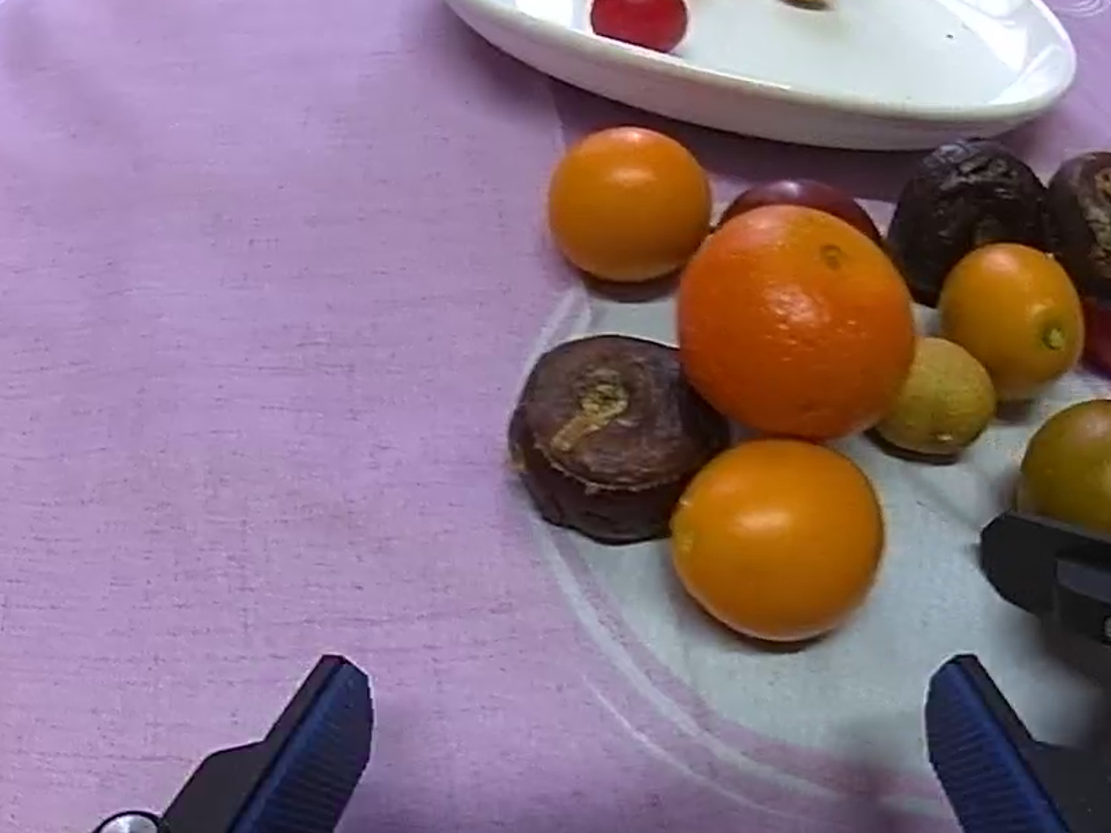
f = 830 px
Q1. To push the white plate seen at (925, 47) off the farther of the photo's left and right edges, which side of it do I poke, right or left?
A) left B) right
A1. B) right

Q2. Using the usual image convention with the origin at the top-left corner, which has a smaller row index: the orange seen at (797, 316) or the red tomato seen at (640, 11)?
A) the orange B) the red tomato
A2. B) the red tomato

